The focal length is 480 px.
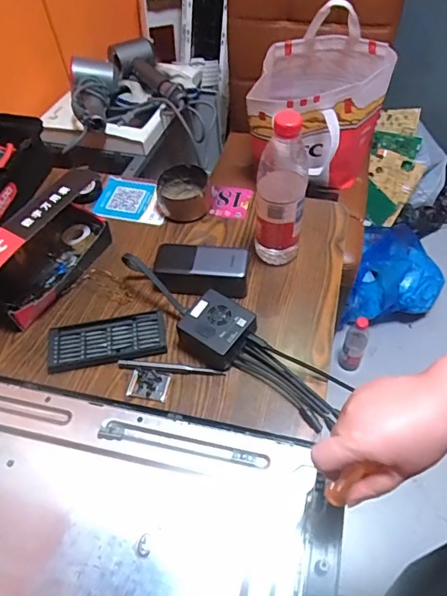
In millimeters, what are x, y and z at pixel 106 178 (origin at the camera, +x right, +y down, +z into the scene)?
(-203, -206, 821)

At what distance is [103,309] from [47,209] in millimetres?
154

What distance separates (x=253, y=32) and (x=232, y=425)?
3.216 ft

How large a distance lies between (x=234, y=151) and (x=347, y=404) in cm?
108.4

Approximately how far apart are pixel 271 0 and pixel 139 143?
0.510m

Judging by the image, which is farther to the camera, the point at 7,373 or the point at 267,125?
the point at 267,125

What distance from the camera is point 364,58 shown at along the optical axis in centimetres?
106.3

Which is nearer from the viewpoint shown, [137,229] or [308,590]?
[308,590]

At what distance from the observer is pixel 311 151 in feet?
3.602

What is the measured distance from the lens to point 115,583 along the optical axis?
45.9 cm

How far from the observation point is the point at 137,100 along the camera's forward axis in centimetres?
106.2

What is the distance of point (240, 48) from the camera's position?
1217mm

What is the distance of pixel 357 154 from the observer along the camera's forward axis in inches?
44.73

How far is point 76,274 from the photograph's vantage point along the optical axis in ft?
2.228

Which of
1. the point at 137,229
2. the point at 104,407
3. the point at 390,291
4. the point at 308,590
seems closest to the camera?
the point at 308,590

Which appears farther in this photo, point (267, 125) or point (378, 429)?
point (267, 125)

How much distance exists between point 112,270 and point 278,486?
15.23 inches

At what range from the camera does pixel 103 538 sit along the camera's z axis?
1.587ft

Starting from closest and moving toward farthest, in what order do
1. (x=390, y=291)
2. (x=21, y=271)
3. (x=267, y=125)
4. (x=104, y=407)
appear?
(x=104, y=407), (x=21, y=271), (x=267, y=125), (x=390, y=291)

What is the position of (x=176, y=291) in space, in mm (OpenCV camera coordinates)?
(-66, -9, 677)

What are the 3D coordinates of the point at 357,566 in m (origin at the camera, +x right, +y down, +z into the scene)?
(0.310, 0.623, 1.103)

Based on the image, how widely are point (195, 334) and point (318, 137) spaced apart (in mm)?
669

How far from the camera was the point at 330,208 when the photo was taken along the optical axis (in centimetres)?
75.0
